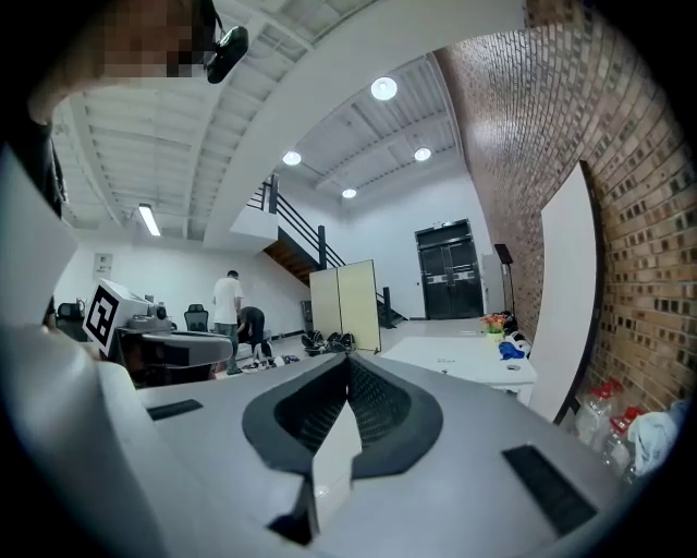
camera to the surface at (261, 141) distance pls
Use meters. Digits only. 1.11
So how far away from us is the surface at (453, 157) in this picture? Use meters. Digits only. 4.74
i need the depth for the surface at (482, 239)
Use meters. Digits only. 4.40
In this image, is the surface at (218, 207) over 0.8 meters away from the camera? Yes
